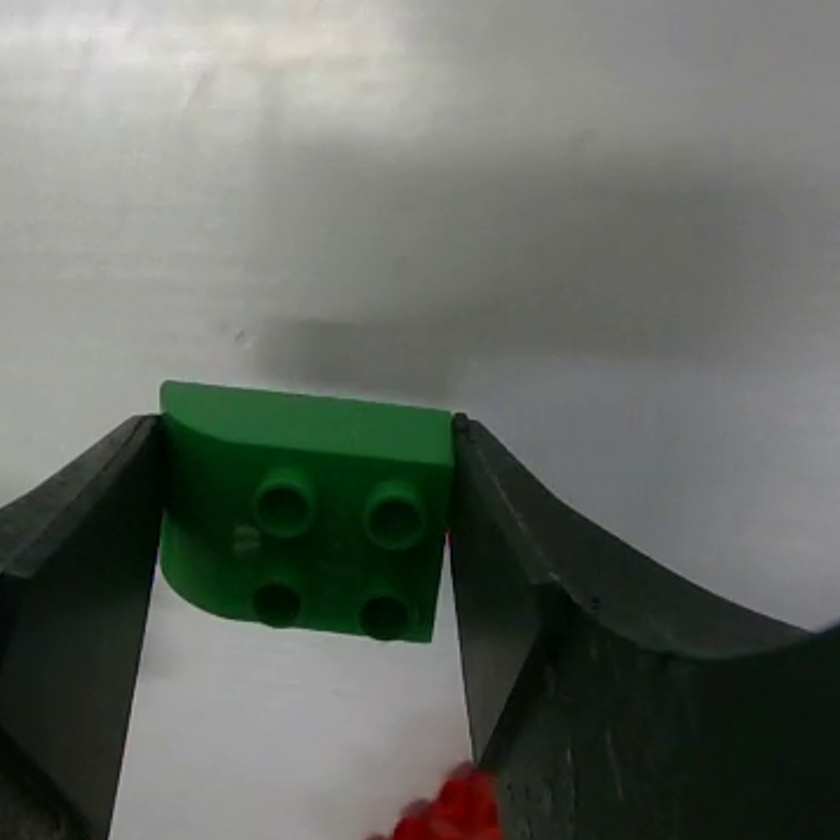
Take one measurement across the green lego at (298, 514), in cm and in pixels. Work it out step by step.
Actual size ≈ 3.5 cm
Opposite edges: (287, 627), (311, 396)
Size in the image = sqrt((311 - 287)^2 + (627 - 396)^2) = 232 px
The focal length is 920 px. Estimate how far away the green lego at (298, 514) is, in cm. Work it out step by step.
Distance = focal length * actual size / size in the image = 920 * 3.5 / 232 = 13.9 cm
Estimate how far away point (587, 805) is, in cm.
6.3
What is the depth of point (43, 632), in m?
0.09
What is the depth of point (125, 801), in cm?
22.8
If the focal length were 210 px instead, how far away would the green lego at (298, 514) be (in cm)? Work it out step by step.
Distance = focal length * actual size / size in the image = 210 * 3.5 / 232 = 3.2 cm
